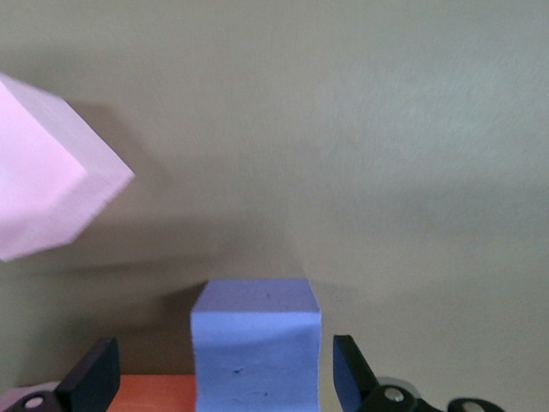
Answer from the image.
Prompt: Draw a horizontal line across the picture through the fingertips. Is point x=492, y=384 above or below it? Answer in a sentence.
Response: Point x=492, y=384 appears below the fingertips in the picture.

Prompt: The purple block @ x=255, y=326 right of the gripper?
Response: yes

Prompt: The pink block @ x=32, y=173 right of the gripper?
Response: no

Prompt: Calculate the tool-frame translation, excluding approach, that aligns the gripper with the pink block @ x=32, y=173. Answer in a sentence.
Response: The alignment correction needed for the pink block @ x=32, y=173 in the end effector's frame is 8.6 cm left and 7.6 cm up.

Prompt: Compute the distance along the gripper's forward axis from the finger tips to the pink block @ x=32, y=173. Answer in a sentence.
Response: The axial distance from the jaws to the pink block @ x=32, y=173 is 0.7 cm.

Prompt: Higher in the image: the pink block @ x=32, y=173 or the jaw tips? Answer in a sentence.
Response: In the image, the pink block @ x=32, y=173 appears higher than the jaw tips.

